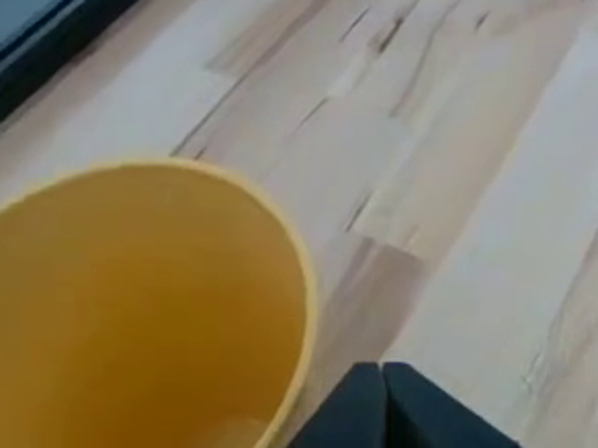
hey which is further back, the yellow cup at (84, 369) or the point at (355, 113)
The point at (355, 113).

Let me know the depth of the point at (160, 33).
36.8 centimeters.

